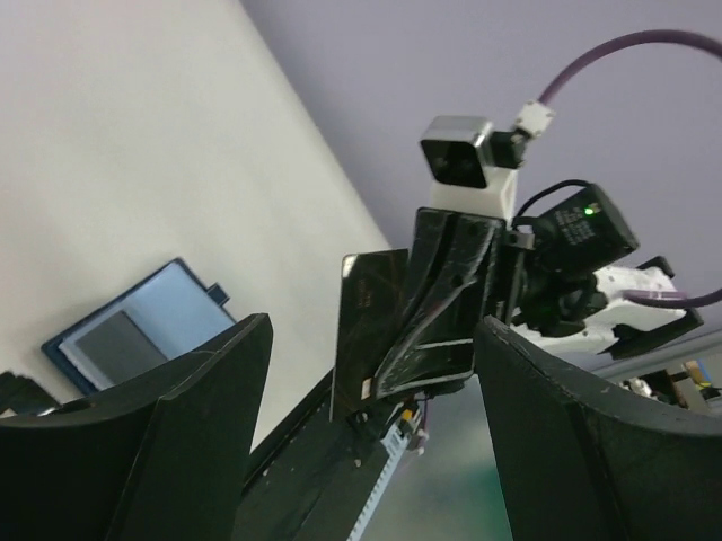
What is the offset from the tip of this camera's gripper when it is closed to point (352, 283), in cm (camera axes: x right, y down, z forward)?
(-0.8, -1.3, 5.7)

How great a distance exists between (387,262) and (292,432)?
0.305 meters

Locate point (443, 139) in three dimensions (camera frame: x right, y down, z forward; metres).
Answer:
(0.047, -0.080, 0.266)

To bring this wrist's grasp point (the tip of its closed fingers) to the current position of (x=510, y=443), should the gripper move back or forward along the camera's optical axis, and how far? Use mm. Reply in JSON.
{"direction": "back", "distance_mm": 40}

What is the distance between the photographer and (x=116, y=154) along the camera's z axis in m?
0.440

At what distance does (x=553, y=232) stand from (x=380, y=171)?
55.0cm

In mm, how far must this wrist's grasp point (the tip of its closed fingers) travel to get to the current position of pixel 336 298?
473

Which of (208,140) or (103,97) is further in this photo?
(208,140)

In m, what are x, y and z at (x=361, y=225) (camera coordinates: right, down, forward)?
(-0.009, -0.079, 0.768)

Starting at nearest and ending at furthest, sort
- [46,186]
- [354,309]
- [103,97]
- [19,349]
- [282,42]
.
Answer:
[354,309]
[19,349]
[46,186]
[103,97]
[282,42]

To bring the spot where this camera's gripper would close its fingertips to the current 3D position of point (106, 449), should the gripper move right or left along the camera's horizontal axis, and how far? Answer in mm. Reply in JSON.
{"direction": "left", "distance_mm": 36}

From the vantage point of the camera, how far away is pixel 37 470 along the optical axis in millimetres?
52

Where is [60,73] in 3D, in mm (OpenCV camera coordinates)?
(-304, -196, 431)

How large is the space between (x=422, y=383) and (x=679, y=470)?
0.701 feet

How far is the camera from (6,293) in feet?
1.035

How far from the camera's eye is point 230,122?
2.000 feet

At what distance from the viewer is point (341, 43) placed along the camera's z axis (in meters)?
0.778

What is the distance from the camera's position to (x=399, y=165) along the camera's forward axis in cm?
81.1

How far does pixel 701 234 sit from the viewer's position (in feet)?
2.171

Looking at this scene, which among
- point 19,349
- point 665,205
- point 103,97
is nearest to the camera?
point 19,349

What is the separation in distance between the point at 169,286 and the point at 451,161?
0.279 meters

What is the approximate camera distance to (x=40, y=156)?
38.0 cm

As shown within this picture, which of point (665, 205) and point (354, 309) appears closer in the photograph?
point (354, 309)

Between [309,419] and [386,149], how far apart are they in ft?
1.699

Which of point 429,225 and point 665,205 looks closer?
point 429,225

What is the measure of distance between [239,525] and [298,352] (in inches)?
7.56

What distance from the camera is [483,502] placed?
675mm
